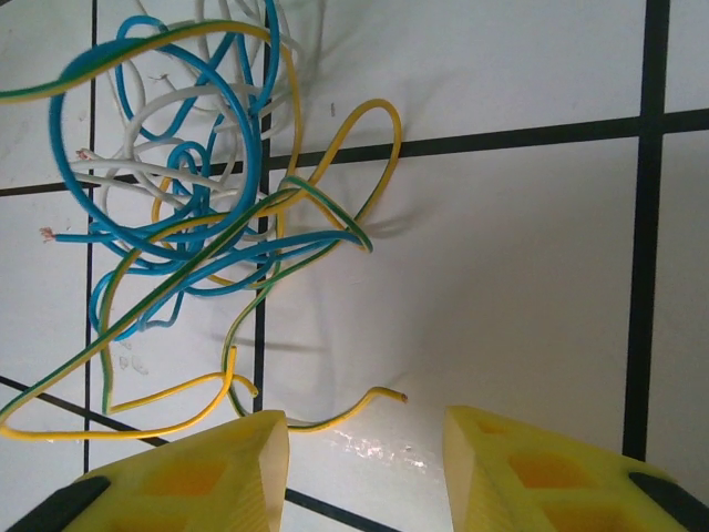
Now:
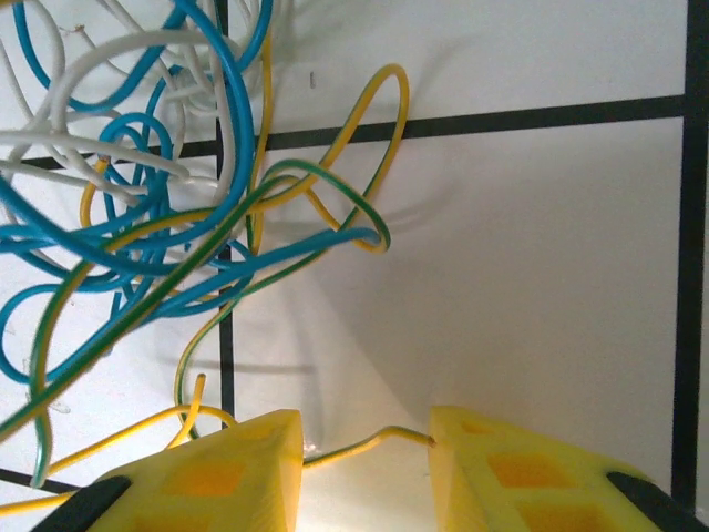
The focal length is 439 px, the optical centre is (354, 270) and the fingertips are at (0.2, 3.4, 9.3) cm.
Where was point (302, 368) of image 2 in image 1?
[318, 349]
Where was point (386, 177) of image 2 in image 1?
[385, 189]
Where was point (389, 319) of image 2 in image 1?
[384, 310]
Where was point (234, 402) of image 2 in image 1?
[263, 374]
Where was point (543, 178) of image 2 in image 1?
[514, 192]
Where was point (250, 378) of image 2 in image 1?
[278, 355]
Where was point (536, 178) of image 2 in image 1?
[508, 192]
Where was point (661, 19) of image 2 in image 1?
[619, 50]
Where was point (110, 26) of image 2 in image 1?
[185, 73]
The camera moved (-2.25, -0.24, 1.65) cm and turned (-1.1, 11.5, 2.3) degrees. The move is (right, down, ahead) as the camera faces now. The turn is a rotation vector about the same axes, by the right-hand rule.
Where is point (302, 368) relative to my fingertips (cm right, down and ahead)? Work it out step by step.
Match in image 1: (318, 349)
Lens distortion: small
With the camera's turn undone = (318, 349) rotated by (1.1, -11.5, -2.3) degrees = (230, 346)
Parallax in x = 230 - 302 = -72 px
Pixels from centre = 230 - 354 = -124 px
Depth = (focal length * move right - pixels from centre * move ahead) / parallax = (439 * (-2.25) - (-124) * 1.65) / (-72) = (-987.75 - (-204.6)) / (-72) = -783.15 / (-72) = 10.9 cm
Right of the camera = (x - centre x) * depth / focal length = (302 - 354) * 10.9 / 439 = -1.3 cm
Down from the camera = (y - centre y) * depth / focal length = (368 - 270) * 10.9 / 439 = 2.4 cm
Offset = (right, down, depth) - fingertips = (-1.3, 2.4, 10.9) - (0.2, 3.4, 9.3) = (-1.5, -1.0, 1.6) cm
Would closing now pinch that exact spot? no
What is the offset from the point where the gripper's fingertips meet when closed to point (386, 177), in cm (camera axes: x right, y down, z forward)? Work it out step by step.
Match in image 1: (385, 189)
Lens distortion: small
With the camera's turn undone = (385, 189) rotated by (1.1, -11.5, -2.3) degrees = (293, 180)
Parallax in x = 293 - 386 = -93 px
Pixels from centre = 293 - 354 = -61 px
Depth = (focal length * move right - pixels from centre * move ahead) / parallax = (439 * (-2.25) - (-61) * 1.65) / (-93) = (-987.75 - (-100.65)) / (-93) = -887.1 / (-93) = 9.5 cm
Right of the camera = (x - centre x) * depth / focal length = (386 - 354) * 9.5 / 439 = 0.7 cm
Down from the camera = (y - centre y) * depth / focal length = (177 - 270) * 9.5 / 439 = -2.0 cm
Offset = (right, down, depth) - fingertips = (0.7, -2.0, 9.5) - (0.2, 3.4, 9.3) = (0.5, -5.4, 0.2) cm
Would closing now pinch that exact spot? no
